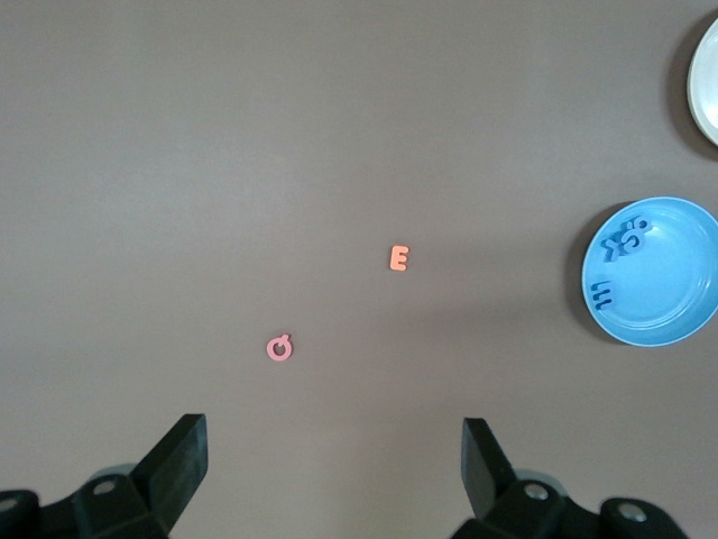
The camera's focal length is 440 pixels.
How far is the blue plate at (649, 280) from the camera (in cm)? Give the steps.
Actual size: about 19.6 cm
Edges: (650, 199), (650, 346)
Size in the image = 346 - 199 = 147 px
Distance = focal length * actual size / size in the image = 440 * 19.6 / 147 = 58.7 cm
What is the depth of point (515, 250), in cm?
58.1
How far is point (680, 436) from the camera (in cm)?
62.3
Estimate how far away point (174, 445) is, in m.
0.13
